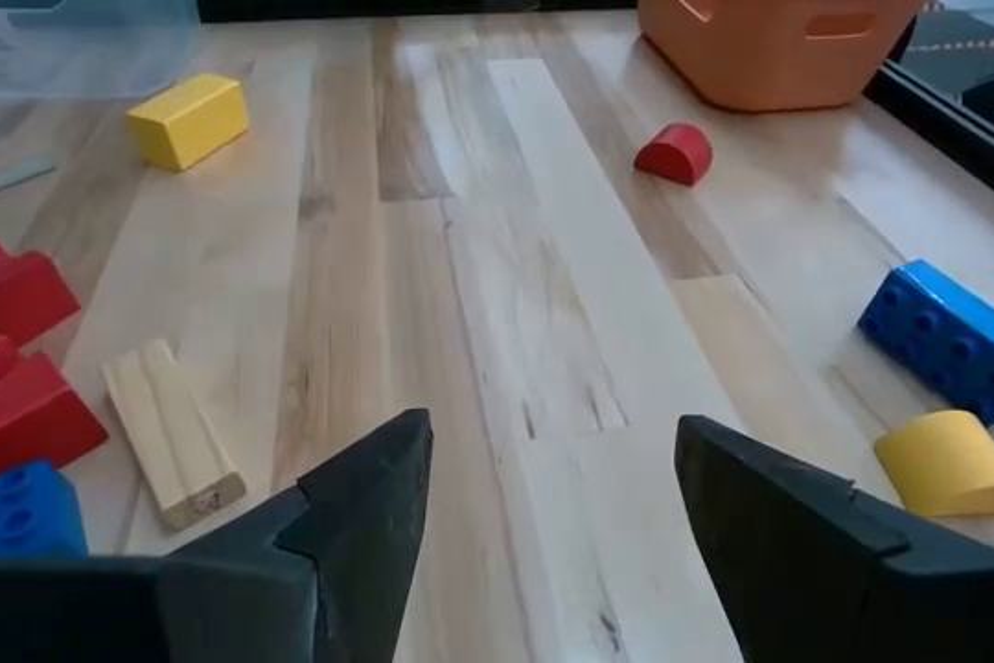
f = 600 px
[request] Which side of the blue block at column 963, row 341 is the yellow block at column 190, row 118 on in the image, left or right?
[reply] Left.
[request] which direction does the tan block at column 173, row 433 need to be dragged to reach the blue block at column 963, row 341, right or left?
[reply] Right.
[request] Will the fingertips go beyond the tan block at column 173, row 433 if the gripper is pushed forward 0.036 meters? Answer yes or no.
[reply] No.
